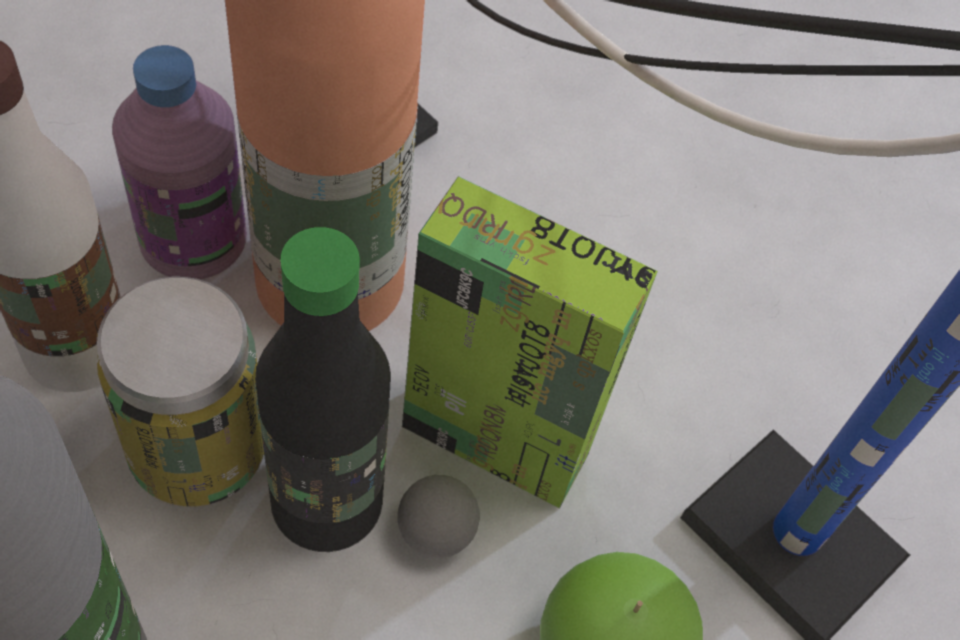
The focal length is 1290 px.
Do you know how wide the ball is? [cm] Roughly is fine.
4cm

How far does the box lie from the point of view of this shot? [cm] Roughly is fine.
58cm

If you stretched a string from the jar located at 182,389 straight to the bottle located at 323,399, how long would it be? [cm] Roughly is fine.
8cm

